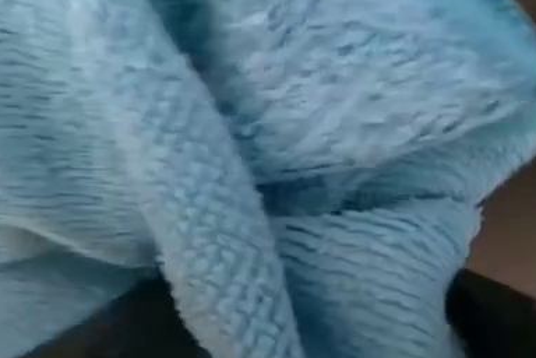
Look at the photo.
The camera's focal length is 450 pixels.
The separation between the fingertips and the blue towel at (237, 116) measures 5 centimeters.
